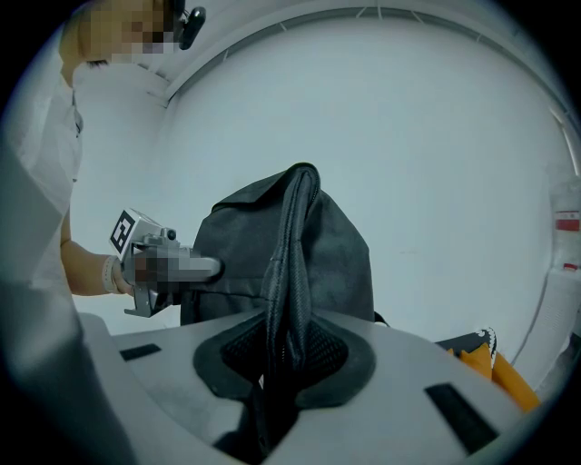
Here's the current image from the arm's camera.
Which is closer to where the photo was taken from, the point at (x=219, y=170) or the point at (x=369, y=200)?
The point at (x=369, y=200)
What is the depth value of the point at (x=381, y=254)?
38.5 centimeters
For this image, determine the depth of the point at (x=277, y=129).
50.3 centimeters
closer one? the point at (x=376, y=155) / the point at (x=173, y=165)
The point at (x=376, y=155)
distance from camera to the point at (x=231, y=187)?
60.4 centimeters
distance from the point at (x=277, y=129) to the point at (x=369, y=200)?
47.1 centimeters
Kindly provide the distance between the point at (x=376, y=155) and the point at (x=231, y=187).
60.7 centimeters
